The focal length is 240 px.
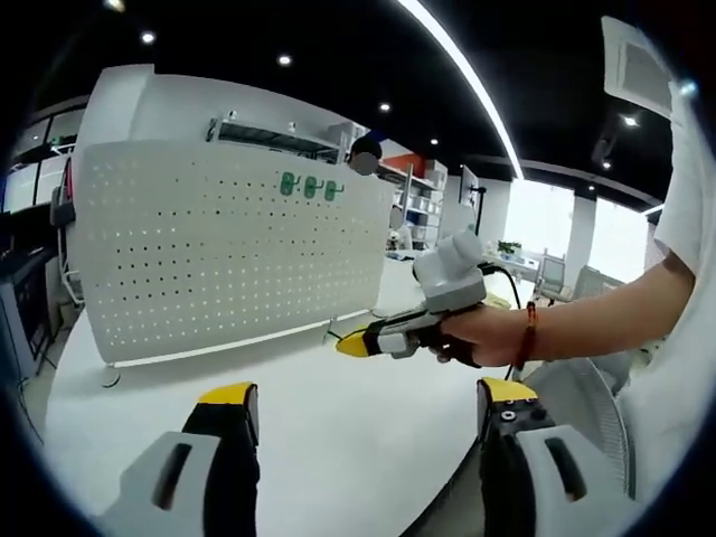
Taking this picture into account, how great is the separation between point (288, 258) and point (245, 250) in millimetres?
93

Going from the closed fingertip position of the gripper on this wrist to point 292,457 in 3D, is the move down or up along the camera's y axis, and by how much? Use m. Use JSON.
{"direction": "down", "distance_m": 0.168}

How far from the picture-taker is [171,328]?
0.303 meters

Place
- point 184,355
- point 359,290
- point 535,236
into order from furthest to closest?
point 535,236 → point 359,290 → point 184,355

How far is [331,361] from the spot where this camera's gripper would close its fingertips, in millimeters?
327

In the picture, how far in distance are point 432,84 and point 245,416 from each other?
3.543 m

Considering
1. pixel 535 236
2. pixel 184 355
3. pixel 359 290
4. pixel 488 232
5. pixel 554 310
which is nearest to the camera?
pixel 554 310

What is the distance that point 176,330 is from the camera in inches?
12.23

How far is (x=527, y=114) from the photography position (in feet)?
7.383

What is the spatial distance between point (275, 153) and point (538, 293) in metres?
3.820

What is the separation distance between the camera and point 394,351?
23.7 centimetres

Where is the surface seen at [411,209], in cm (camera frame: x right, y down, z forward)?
(86.6, -116.9, 414.8)

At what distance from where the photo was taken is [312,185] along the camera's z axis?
0.443m

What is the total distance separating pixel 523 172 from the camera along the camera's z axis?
416.9 centimetres

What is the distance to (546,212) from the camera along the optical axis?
413.7cm

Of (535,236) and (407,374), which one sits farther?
(535,236)

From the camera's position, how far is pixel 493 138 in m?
3.494

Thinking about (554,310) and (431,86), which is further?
(431,86)

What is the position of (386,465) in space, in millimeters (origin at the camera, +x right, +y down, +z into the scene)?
(28, 232, 216)

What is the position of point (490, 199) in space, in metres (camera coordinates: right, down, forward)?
(3.094, -1.809, 4.978)

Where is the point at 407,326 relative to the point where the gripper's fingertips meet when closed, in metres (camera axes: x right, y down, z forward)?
(0.047, 0.002, 0.108)

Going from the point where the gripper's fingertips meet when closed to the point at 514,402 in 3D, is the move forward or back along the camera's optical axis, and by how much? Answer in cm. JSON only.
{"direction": "back", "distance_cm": 5.0}

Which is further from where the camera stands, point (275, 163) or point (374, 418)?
point (275, 163)

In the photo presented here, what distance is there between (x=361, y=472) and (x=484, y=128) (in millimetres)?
4651

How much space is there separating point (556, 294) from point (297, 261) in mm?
3732

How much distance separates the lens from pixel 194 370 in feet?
0.998

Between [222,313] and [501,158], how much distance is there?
223.27 inches
